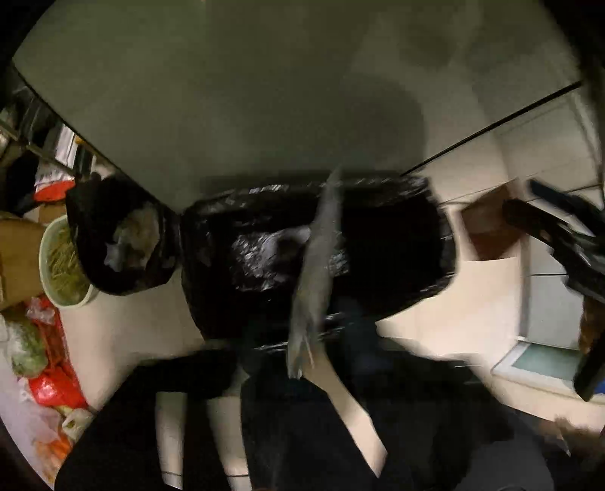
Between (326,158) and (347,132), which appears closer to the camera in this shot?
(347,132)

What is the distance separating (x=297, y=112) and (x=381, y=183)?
21.2cm

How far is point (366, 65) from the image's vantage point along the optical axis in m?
0.103

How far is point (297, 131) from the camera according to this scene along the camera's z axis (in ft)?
0.596

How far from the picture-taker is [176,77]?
8.7cm

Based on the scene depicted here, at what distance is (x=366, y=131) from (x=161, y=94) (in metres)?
0.173

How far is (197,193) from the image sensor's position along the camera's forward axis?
0.299 m

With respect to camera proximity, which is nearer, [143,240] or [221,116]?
[221,116]

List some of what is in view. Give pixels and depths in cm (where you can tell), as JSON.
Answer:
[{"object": "black-lined trash bin", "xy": [397, 241], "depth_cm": 41.2}, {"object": "smaller black bag", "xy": [121, 241], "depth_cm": 41.1}, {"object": "clear plastic wrapper", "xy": [317, 260]}]

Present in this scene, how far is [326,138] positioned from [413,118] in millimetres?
84

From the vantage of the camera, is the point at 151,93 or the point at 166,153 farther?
the point at 166,153

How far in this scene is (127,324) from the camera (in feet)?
1.538

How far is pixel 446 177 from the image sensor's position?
0.350 meters

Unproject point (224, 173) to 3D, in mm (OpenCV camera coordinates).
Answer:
(-91, -82, 247)

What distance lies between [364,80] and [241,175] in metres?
0.184

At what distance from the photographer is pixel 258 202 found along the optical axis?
29.1 centimetres

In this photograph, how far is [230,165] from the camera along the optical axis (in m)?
0.231

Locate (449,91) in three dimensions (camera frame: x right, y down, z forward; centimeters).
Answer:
(10.9, -11.6, 12.0)
